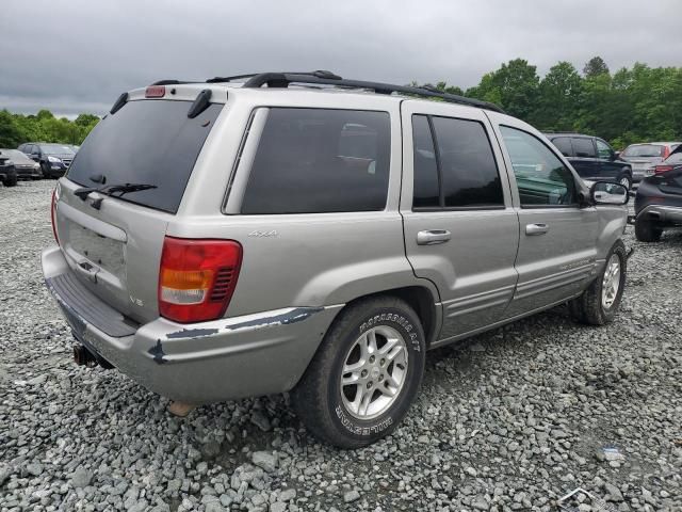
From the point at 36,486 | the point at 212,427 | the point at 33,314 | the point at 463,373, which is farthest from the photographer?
the point at 33,314

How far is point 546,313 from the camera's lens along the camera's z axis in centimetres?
478

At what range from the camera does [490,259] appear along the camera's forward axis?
315 centimetres

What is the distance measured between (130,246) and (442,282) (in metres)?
1.60

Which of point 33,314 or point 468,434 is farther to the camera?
point 33,314

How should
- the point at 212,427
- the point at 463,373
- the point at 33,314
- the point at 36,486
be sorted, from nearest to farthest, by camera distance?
the point at 36,486 → the point at 212,427 → the point at 463,373 → the point at 33,314

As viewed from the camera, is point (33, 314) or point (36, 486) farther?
point (33, 314)

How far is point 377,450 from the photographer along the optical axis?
8.95 ft

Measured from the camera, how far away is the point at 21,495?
2.33 m

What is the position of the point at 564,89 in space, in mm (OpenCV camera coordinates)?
(29771, -22239, 69625)

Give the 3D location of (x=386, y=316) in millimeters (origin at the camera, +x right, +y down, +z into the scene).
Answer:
(228, 304, 2633)

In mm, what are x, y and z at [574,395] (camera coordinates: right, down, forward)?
(1483, 882, 3311)

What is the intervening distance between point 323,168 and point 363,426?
51.6 inches

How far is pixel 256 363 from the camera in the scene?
2223 millimetres

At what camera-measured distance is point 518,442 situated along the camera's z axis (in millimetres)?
2814

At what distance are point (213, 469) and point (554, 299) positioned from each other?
2691 millimetres

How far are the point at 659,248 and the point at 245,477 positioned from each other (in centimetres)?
771

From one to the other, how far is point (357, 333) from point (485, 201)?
4.01ft

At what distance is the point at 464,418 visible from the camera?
3021 mm

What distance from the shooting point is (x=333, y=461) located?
104 inches

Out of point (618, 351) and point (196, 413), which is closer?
point (196, 413)

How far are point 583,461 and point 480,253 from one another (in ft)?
3.96

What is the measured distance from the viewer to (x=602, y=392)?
3355 millimetres
